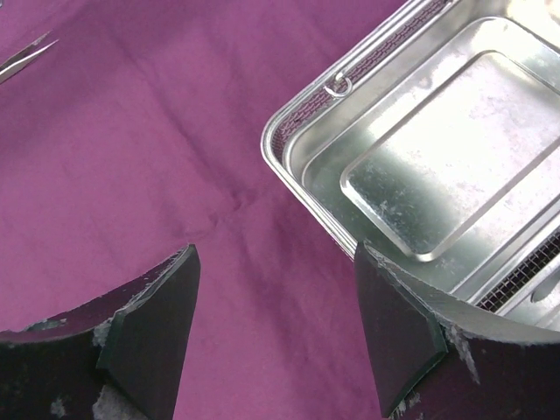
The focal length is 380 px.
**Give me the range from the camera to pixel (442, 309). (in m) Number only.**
0.084

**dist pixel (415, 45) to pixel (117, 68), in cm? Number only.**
27.7

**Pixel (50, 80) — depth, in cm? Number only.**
38.2

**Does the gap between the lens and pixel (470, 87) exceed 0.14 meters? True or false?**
true

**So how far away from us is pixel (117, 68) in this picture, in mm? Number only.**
372

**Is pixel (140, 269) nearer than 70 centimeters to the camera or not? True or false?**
true

